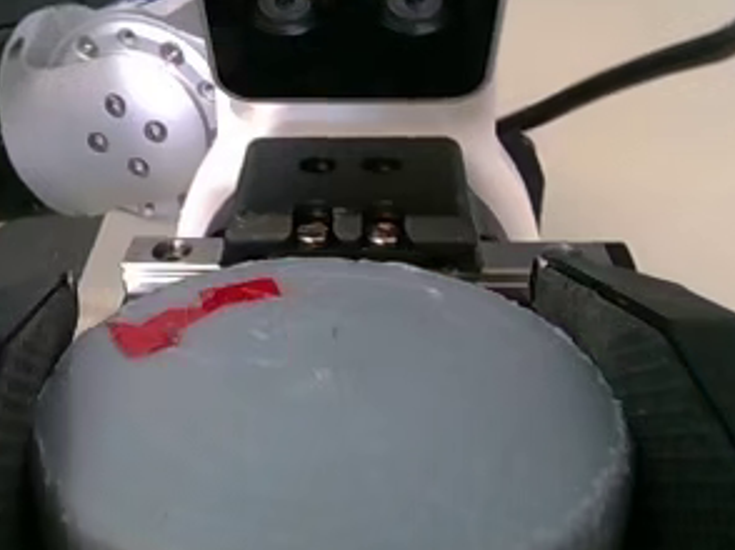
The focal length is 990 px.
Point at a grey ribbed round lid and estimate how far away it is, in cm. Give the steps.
Position in the image: (333, 481)
Opposite edges: (41, 481), (628, 481)
Size in the image = 628 - 41 = 587 px
True size ≈ 4.3 cm
Depth = focal length · true size / size in the image = 990 · 4.3 / 587 = 7.3 cm
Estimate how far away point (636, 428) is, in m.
0.079
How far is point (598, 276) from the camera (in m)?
0.094
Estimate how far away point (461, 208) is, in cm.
14.6
